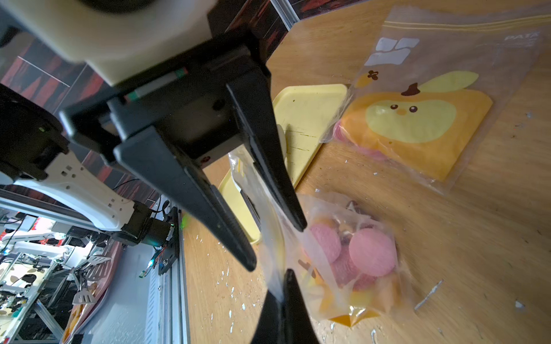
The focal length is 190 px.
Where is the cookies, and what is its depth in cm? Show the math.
Location: (372, 252)
Opposite edges: (349, 252), (396, 252)
Apparent size = 396 - 349 = 47 px
Actual size ≈ 4.1 cm
Depth = focal length × actual size / apparent size = 190 × 4.1 / 47 = 16.6 cm
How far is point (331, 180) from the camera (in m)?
0.273
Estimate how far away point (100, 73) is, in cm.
8.0
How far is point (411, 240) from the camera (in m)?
0.180
